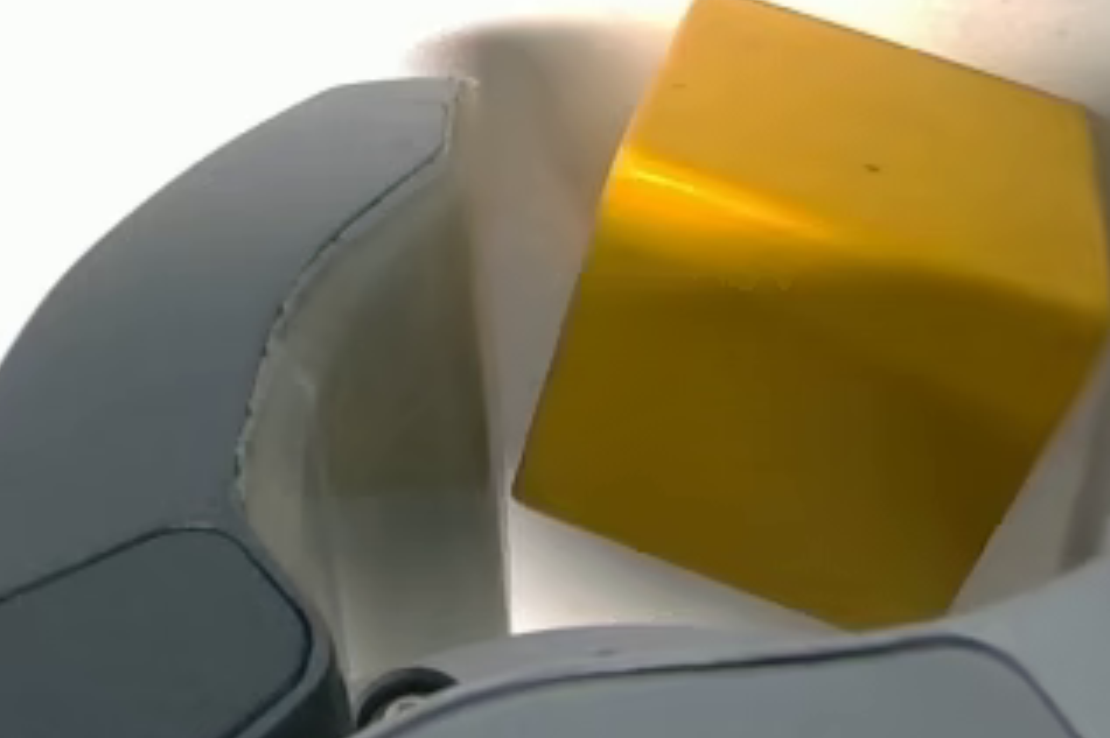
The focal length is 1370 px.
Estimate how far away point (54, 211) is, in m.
0.19
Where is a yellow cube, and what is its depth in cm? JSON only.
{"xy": [838, 306], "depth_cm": 10.7}
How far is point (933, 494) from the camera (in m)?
0.11
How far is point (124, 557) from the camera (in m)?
0.07
